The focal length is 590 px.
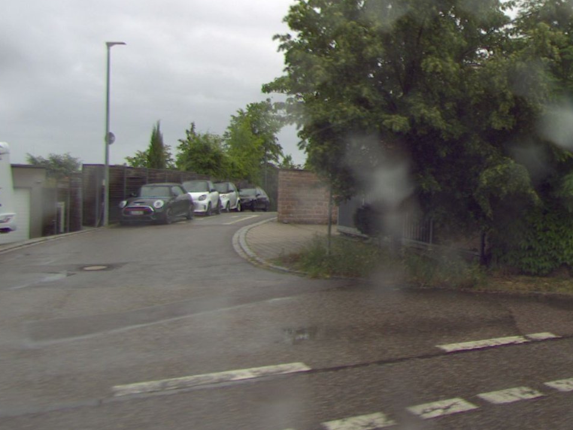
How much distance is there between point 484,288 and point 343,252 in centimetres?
271

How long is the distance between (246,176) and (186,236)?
2753 cm

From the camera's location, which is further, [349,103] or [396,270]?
[396,270]

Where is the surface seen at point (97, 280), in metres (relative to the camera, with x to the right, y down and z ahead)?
(-2.84, 0.96, 9.86)

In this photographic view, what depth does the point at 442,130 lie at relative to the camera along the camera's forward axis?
956 cm

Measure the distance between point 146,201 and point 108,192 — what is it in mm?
1718

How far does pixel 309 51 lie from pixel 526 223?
4947 millimetres

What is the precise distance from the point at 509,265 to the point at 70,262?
27.3 feet

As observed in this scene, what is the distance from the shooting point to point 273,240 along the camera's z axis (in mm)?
14798

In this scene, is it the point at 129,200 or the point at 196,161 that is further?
the point at 196,161

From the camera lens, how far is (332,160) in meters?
9.78

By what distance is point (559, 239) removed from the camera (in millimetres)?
9718

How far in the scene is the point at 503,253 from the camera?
10.4 metres

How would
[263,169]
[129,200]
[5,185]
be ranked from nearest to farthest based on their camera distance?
[5,185] → [129,200] → [263,169]

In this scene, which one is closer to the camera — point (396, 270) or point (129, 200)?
point (396, 270)

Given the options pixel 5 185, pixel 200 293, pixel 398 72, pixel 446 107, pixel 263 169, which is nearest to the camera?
pixel 200 293

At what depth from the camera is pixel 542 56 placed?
8.53 meters

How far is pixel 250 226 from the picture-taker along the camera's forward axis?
18222 mm

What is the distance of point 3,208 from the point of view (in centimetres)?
1812

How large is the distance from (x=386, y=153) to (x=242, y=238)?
5163 mm

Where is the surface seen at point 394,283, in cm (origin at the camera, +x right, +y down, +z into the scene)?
(176, 108, 952)

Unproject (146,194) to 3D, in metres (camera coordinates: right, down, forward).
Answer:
(-4.74, -0.68, 21.83)

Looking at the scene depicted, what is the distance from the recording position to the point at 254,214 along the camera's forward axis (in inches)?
898
